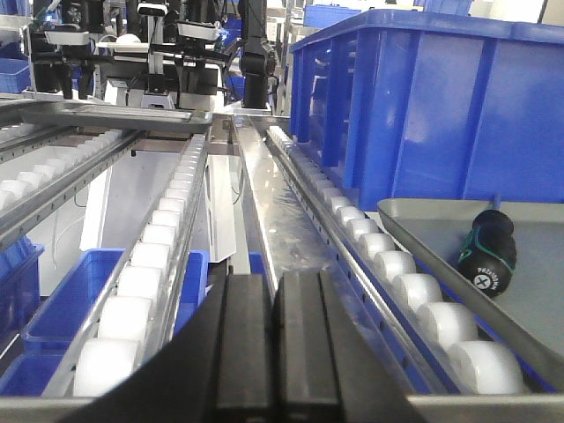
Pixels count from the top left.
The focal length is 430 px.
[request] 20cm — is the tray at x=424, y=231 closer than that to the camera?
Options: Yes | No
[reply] No
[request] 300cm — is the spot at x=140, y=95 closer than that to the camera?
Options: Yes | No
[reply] Yes
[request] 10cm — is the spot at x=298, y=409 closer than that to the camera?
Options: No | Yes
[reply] Yes
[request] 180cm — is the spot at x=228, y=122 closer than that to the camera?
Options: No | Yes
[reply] Yes
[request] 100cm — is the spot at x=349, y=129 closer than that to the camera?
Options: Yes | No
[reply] Yes
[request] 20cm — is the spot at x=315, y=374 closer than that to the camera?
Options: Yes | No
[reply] Yes
